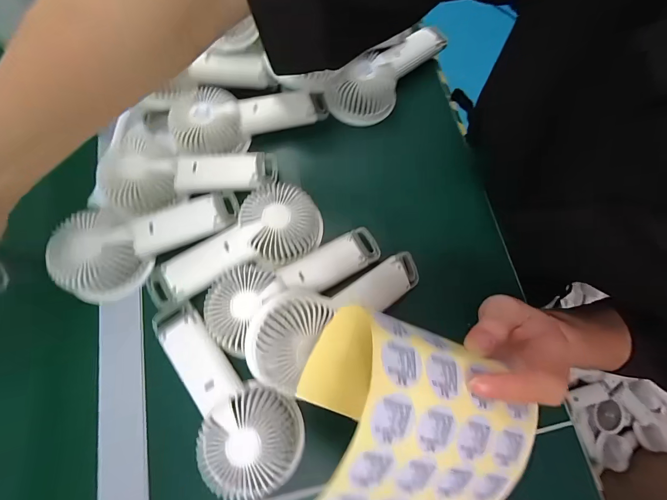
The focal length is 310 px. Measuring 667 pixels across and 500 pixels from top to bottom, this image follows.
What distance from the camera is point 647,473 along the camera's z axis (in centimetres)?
71.2

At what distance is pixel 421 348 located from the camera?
0.163 metres

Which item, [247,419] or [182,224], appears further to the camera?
[182,224]

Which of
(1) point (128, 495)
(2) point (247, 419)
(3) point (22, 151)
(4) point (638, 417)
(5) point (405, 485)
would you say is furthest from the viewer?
(4) point (638, 417)

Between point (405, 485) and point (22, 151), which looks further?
point (22, 151)

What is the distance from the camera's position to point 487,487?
16.8 cm

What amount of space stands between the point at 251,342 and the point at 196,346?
0.059m

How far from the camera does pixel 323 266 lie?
0.311m

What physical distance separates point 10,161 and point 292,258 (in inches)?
8.66

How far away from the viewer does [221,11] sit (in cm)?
20.3

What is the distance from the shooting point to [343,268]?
31.4 cm

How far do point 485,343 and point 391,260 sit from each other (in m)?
0.139

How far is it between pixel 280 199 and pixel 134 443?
30.8cm

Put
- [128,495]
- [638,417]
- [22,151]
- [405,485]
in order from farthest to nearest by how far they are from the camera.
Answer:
[638,417]
[128,495]
[22,151]
[405,485]

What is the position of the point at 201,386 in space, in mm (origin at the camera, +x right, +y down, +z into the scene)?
(-117, 121, 274)

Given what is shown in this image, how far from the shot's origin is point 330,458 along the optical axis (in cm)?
30.7

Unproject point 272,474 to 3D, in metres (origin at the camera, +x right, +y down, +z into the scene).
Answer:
(-0.049, 0.180, 0.247)

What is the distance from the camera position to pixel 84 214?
304mm

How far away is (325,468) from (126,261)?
0.278 m

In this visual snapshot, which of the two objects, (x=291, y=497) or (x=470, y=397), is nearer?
(x=470, y=397)

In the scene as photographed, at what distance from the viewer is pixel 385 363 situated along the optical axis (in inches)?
5.85

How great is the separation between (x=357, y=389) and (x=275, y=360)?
0.069 m

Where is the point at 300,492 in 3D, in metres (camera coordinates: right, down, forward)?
(-0.030, 0.218, 0.278)
